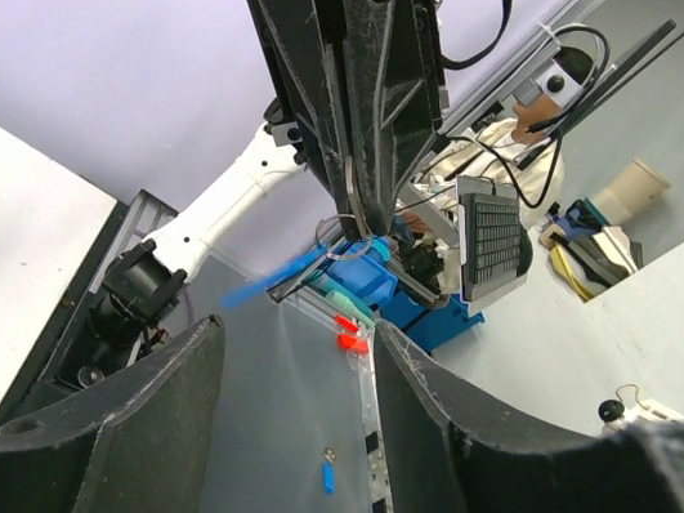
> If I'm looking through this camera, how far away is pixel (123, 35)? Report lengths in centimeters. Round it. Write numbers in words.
Sixty-nine centimetres.
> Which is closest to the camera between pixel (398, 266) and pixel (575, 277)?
Pixel (398, 266).
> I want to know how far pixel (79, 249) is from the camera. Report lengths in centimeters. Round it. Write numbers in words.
Sixty-six centimetres.
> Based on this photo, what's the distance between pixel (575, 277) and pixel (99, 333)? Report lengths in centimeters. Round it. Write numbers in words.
Two hundred forty-eight centimetres.
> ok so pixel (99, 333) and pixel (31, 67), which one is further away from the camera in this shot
Pixel (31, 67).
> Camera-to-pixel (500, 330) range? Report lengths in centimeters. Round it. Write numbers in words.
Two hundred seventy-six centimetres.
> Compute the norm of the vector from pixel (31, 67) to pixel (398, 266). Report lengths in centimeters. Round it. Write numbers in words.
One hundred three centimetres.
